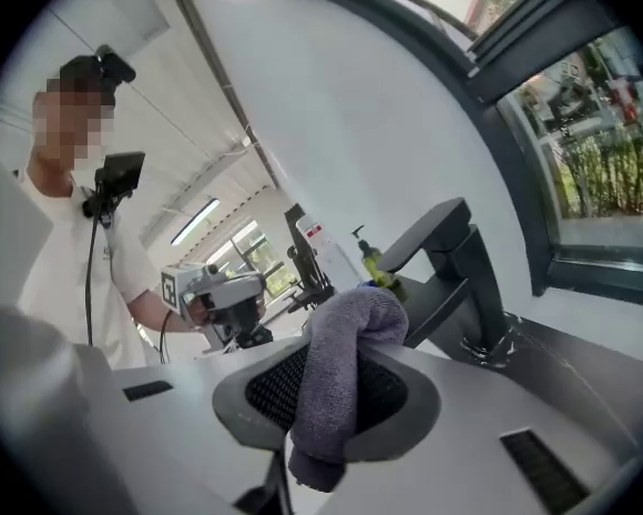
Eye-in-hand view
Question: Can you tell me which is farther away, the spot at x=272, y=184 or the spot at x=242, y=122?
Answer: The spot at x=272, y=184 is further.

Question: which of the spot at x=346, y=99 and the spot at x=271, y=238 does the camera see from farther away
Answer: The spot at x=271, y=238 is further.

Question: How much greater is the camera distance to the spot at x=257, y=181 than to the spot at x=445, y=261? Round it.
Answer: The gap is 11 ft.

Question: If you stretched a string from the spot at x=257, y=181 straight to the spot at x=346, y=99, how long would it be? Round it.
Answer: I'd say 12 ft.

